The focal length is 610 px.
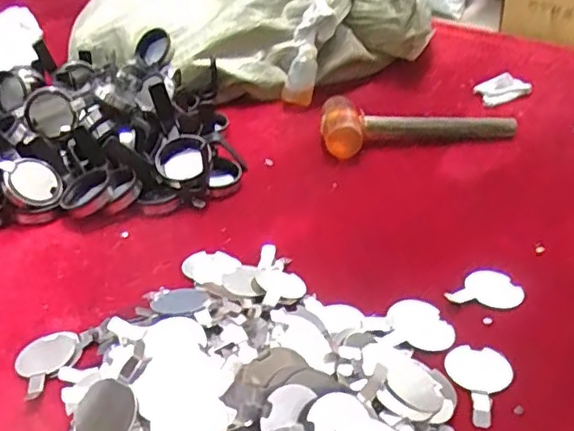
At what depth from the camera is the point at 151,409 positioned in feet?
1.489

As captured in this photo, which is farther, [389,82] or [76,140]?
[389,82]

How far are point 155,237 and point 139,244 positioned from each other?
0.81 inches

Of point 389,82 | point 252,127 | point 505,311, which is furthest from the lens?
point 389,82

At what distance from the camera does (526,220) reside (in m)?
0.736

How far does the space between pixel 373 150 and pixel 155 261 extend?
0.374 metres

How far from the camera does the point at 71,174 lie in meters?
0.815

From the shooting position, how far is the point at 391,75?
3.609 feet

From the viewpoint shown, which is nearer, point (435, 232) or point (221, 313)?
point (221, 313)

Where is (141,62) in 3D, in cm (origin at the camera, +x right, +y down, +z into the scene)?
(-25.7, -26.9, 106.5)

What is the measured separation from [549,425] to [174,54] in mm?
785

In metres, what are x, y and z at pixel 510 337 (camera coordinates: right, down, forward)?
(0.210, 0.115, 0.587)

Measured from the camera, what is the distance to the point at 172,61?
3.326 feet

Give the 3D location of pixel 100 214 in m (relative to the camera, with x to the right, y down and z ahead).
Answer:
(-0.238, -0.002, 0.768)

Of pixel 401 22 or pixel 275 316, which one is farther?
pixel 401 22

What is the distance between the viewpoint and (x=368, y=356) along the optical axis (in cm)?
52.4

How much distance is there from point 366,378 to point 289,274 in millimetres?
191

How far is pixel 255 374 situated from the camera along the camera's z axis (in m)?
0.476

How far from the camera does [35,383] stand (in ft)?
1.735

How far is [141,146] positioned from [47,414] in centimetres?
41.0

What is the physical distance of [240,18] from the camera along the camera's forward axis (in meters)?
1.012

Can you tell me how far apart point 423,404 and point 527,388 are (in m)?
0.105

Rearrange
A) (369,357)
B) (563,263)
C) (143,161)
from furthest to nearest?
(143,161) → (563,263) → (369,357)
